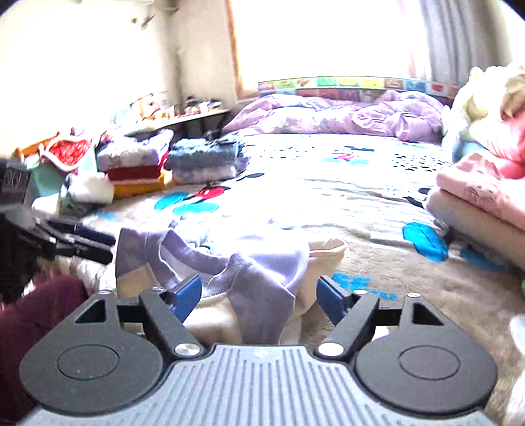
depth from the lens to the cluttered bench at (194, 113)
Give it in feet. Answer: 6.3
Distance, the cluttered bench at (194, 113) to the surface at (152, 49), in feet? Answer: 3.1
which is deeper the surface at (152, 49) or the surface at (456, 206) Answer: surface at (152, 49)
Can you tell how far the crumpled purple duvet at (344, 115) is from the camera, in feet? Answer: 4.5
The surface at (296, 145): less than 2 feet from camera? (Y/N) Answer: N.
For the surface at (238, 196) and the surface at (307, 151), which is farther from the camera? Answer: surface at (307, 151)
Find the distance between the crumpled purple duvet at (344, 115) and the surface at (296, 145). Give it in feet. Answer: 1.7
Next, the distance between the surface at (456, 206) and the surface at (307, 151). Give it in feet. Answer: 2.5
